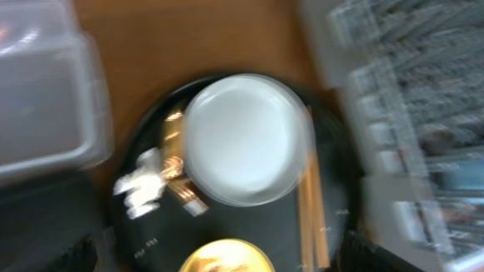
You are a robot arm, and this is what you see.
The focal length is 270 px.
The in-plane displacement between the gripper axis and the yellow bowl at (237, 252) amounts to 2.3 centimetres to the right and 20.0 centimetres down.
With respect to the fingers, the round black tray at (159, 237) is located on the left.
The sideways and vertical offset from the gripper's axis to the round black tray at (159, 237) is 8.2 centimetres to the left and 19.5 centimetres down.
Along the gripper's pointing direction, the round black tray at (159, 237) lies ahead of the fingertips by 20.6 centimetres.
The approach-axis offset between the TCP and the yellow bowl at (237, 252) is 18.5 centimetres.
